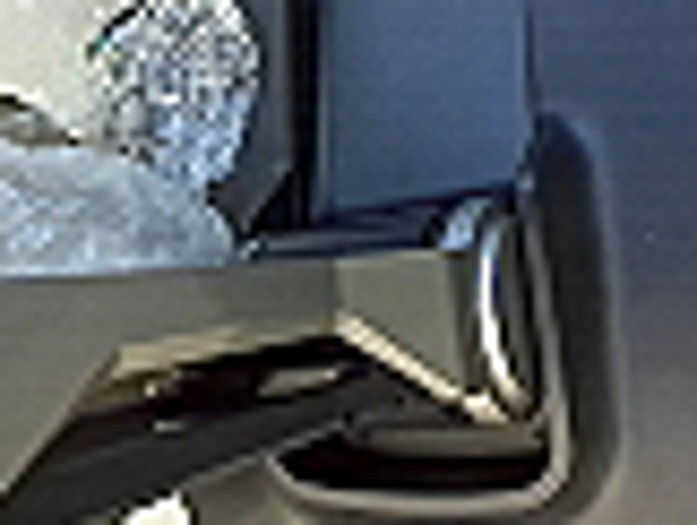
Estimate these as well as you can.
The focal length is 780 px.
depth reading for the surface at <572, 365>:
43 centimetres
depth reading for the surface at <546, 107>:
44 centimetres
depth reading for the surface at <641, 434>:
41 centimetres
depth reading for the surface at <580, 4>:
44 centimetres
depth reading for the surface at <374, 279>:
35 centimetres
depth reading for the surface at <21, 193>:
37 centimetres
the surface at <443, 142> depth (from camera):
50 centimetres
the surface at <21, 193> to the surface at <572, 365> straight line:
29 centimetres
